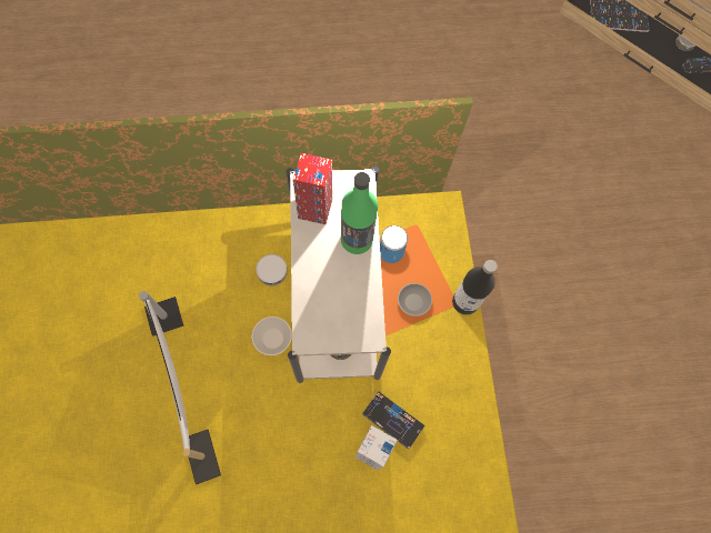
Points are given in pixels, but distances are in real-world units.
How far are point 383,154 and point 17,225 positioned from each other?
109.0cm

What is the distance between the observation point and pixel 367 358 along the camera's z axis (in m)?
1.679

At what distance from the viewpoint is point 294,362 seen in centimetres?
140.1

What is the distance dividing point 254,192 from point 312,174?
819mm

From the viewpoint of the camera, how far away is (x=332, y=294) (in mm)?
1418

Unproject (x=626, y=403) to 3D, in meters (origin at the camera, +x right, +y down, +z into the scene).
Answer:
(1.033, 0.524, 2.385)

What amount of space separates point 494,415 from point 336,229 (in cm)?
66.2

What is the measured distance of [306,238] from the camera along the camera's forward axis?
4.798 ft

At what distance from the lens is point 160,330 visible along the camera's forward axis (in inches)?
61.94

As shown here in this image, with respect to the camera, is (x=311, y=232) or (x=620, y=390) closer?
(x=311, y=232)

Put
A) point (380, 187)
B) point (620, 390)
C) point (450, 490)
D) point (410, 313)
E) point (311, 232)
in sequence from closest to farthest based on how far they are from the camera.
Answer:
point (311, 232)
point (450, 490)
point (410, 313)
point (380, 187)
point (620, 390)

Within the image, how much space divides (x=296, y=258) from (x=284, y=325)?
0.313m

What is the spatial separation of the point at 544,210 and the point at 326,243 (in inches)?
58.61

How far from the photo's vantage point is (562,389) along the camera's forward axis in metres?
2.397

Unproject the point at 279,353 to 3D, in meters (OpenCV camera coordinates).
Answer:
(-0.202, 0.231, 1.655)

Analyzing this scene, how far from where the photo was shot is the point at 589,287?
2.541m

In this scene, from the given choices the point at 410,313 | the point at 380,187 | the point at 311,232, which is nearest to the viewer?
the point at 311,232

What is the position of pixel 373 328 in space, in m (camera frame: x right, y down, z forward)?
(0.041, 0.138, 1.394)

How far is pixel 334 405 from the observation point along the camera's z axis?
164.9 cm

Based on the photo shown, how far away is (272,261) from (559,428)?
4.332 ft

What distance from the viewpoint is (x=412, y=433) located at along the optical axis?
1.598 metres

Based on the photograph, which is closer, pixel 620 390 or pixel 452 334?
pixel 452 334

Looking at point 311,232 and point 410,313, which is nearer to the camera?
point 311,232
